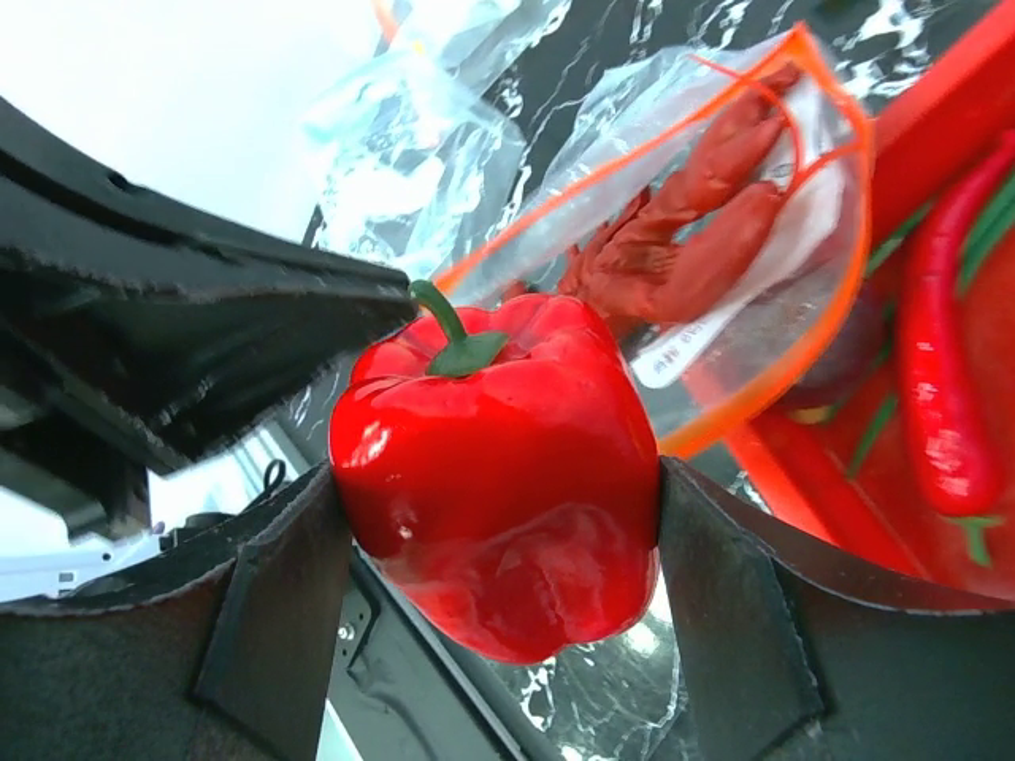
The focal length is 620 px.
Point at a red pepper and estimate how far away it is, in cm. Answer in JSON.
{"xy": [495, 463], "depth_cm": 11.9}
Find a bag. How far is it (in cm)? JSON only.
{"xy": [706, 371], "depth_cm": 23.2}
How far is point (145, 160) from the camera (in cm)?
61.1
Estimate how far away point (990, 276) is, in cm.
26.8
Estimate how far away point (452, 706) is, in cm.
45.9
